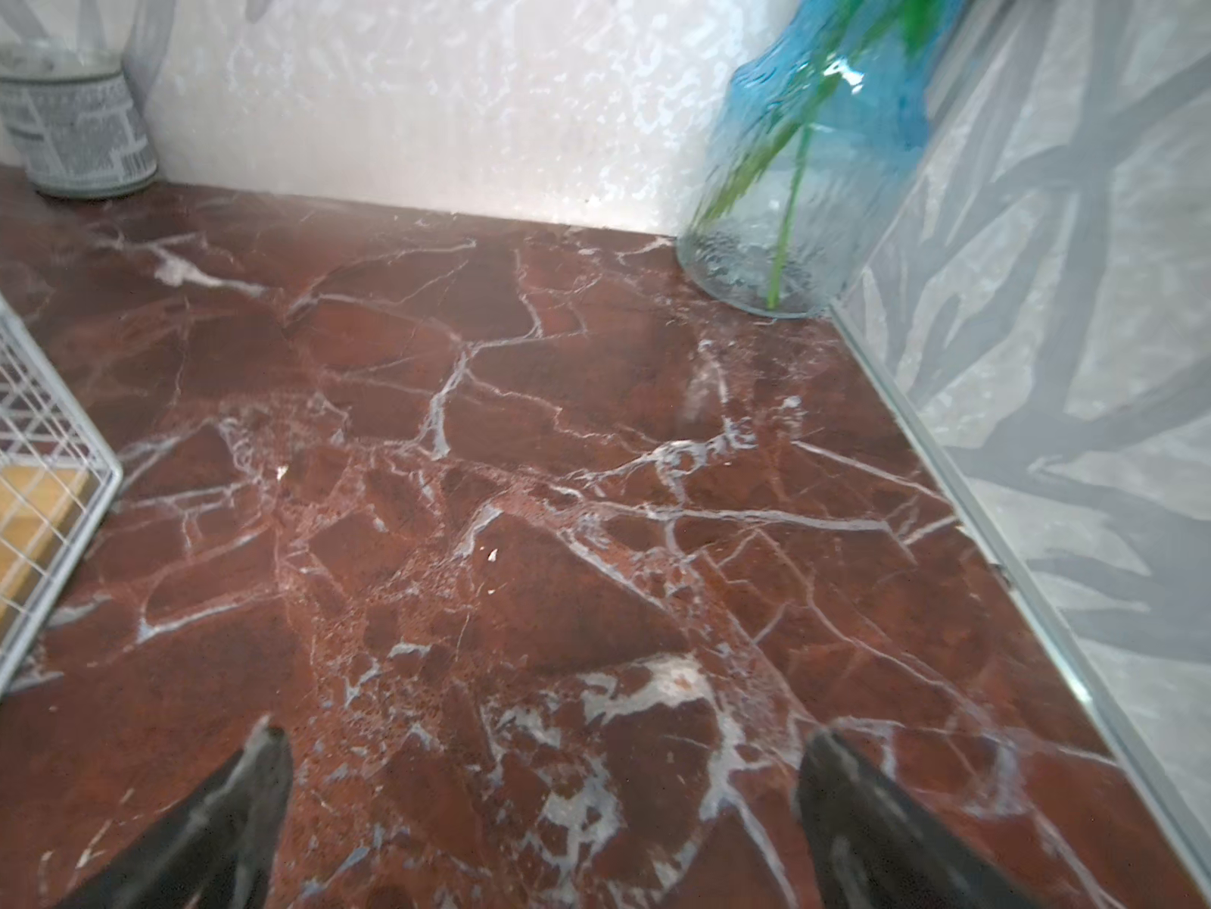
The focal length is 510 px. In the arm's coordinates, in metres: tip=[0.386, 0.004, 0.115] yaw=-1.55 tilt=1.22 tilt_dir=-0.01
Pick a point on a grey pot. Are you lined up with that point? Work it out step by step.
Grey pot: pixel (68, 122)
Where the gripper would land if it went straight down: (519, 842)
Offset right in the image ≈ -0.290 m
Offset up in the image ≈ 0.320 m
Image right, in the arm's axes = (cos(yaw), sin(yaw)) = (cos(-1.55), sin(-1.55)) = (0.021, -1.000)
Image up, in the arm's axes = (-sin(yaw), cos(yaw)) = (1.000, 0.021)
Move = offset right · image right + offset up · image up = -0.290 · (0.021, -1.000) + 0.320 · (1.000, 0.021) = (0.314, 0.297) m
New position = tip + move = (0.386, 0.004) + (0.314, 0.297) = (0.700, 0.301) m
Distance to move = √(0.314² + 0.297²) = 0.432 m
Lined up (within 0.02 m)? 0.432 ≥ 0.02, so no
